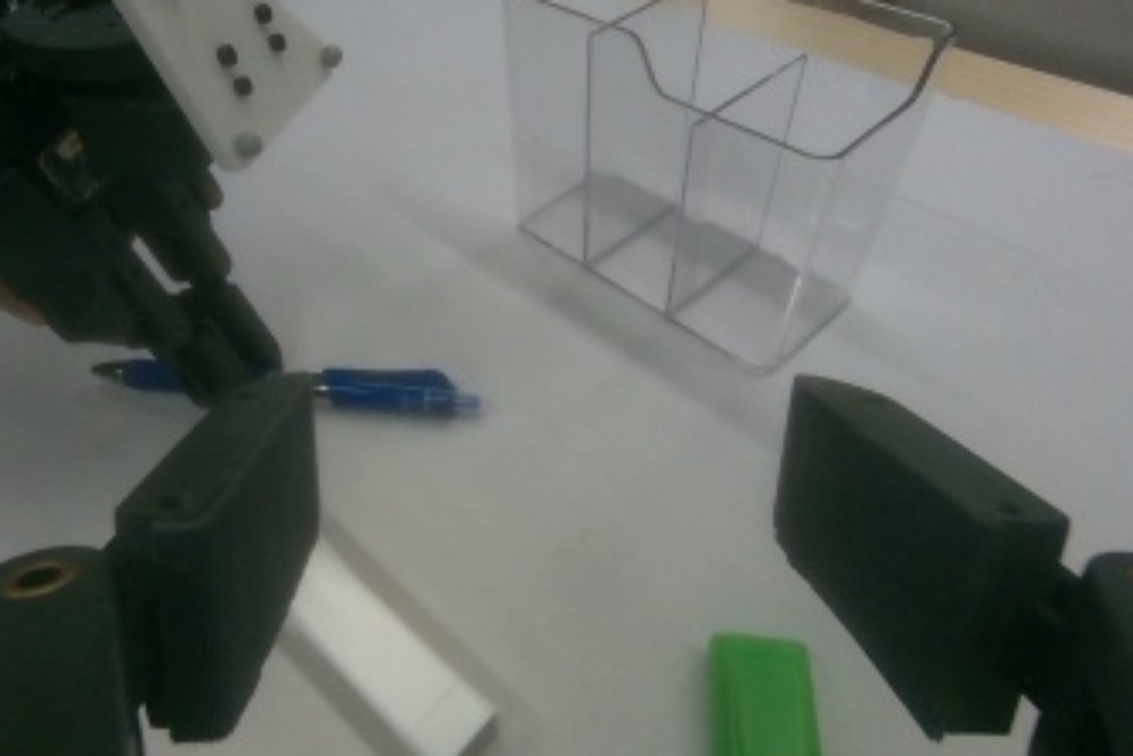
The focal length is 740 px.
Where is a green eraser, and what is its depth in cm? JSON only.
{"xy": [764, 703], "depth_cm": 17.0}
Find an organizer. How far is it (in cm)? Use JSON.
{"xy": [737, 55], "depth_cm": 25.6}
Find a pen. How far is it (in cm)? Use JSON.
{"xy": [378, 391], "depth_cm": 25.5}
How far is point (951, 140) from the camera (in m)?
0.338
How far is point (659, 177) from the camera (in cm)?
23.7
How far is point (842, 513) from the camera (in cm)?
8.5
